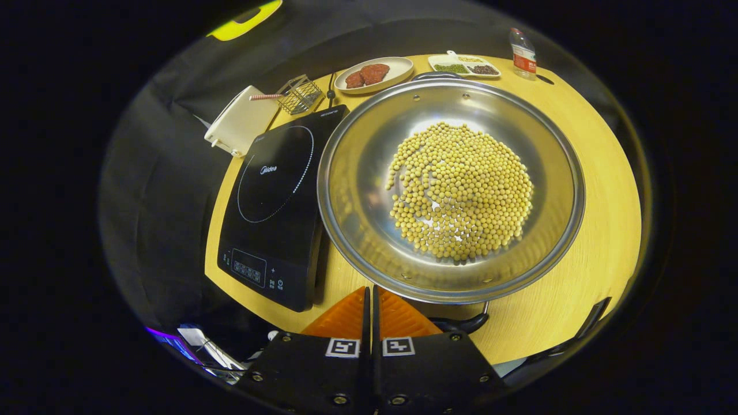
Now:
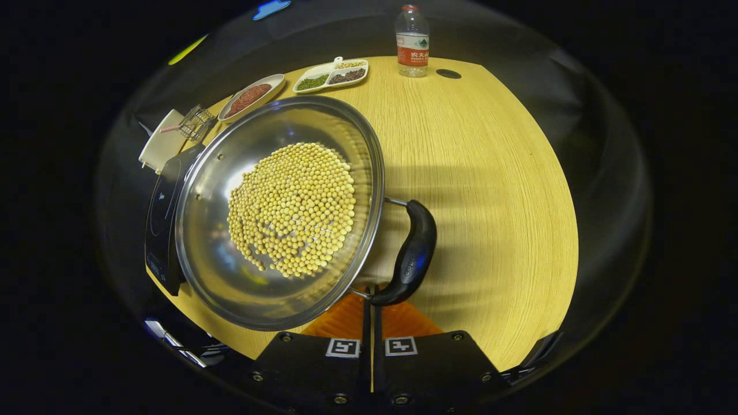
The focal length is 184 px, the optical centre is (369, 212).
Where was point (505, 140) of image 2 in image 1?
[597, 139]
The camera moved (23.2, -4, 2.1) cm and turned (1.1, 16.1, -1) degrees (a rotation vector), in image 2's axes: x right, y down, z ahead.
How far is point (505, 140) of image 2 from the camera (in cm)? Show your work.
Match in image 1: (597, 139)
Lens distortion: too large to triangulate
Estimated depth ≈ 19.8 cm
